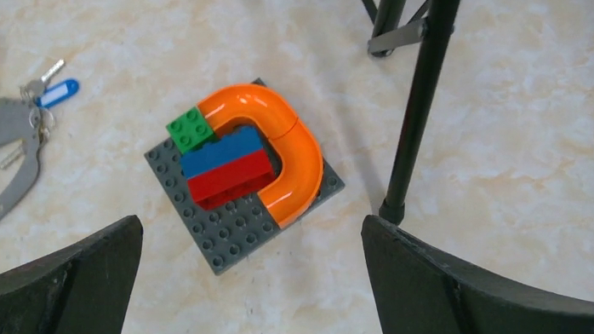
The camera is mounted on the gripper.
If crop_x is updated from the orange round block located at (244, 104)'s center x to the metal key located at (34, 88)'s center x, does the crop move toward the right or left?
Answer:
Left.
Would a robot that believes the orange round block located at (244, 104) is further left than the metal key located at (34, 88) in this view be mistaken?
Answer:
Yes.
